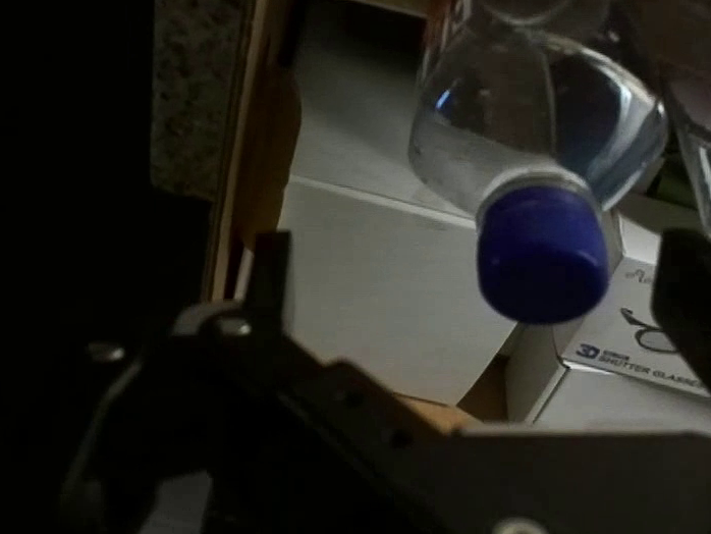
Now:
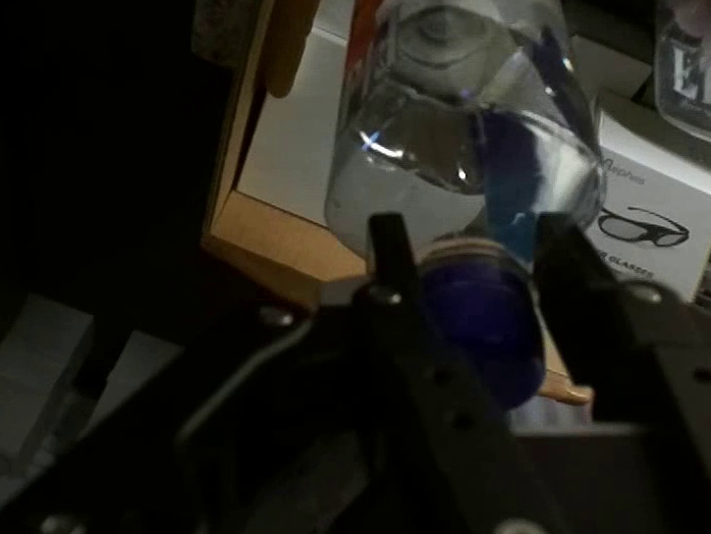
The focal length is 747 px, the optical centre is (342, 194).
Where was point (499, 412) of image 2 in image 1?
on the gripper
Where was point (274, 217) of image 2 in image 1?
hidden
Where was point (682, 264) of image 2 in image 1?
out of view
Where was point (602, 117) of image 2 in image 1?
[621, 222]
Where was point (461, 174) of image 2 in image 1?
moved
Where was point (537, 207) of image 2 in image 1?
moved
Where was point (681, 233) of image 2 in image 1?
out of view
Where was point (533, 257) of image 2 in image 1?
moved
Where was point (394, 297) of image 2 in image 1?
on the gripper
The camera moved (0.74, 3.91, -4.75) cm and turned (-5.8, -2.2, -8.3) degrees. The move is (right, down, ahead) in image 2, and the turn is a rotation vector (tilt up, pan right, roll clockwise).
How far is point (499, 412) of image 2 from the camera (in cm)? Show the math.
In image 1: it moves with the camera, so can't triangulate
Depth ≈ 9.2 cm
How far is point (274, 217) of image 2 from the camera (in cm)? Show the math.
In image 1: hidden, so can't triangulate
Depth ≈ 48.4 cm
